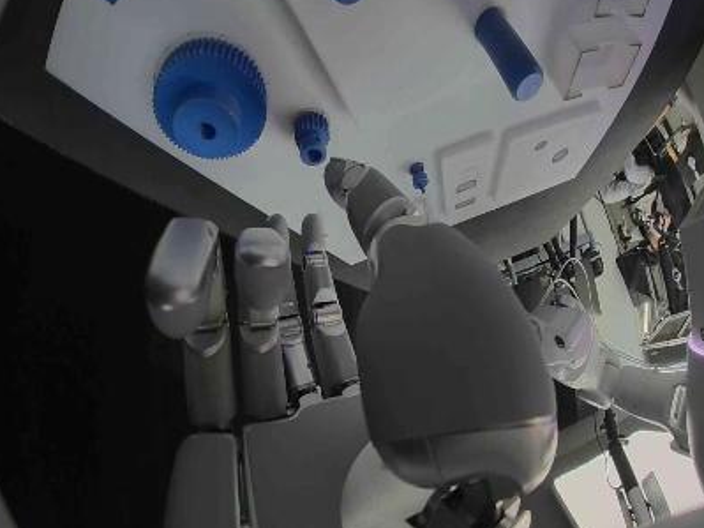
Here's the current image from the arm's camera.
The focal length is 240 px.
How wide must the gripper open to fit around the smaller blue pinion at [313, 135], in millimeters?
Around 19 millimeters.

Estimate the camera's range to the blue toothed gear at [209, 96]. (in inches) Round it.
Around 3 inches.

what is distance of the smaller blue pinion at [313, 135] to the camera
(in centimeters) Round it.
Around 13 centimeters.

